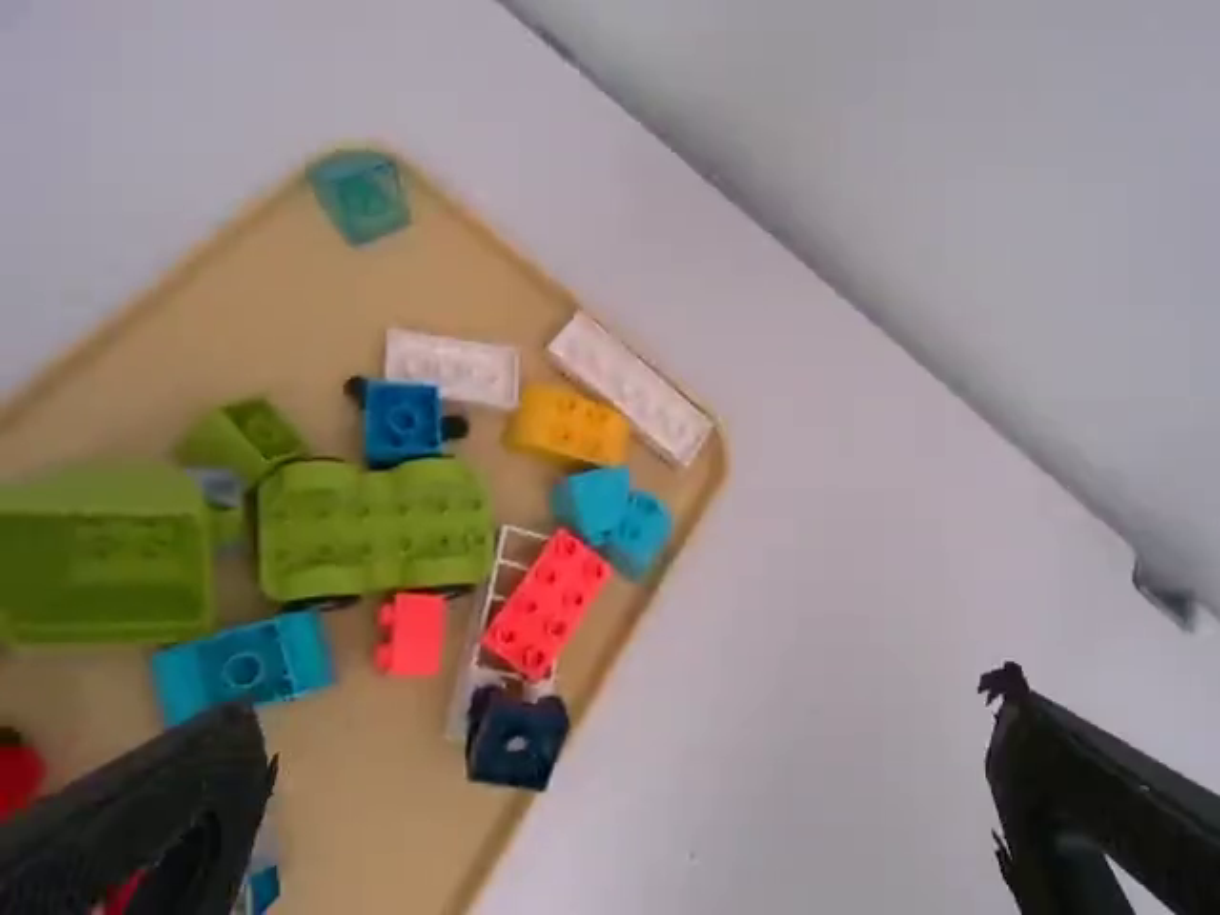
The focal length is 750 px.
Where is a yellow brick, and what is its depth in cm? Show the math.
Position in the image: (557, 420)
Endpoints: (517, 412), (628, 438)
Size in pixels = sqrt((628 - 517)**2 + (438 - 412)**2) = 114 px
Real size ~ 5.8 cm
Depth = focal length * real size / size in pixels = 750 * 5.8 / 114 = 38.2 cm
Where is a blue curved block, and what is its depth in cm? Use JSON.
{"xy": [264, 662], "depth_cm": 28.6}
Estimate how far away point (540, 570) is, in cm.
33.2
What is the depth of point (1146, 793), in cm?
6.7
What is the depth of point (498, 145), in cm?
42.8
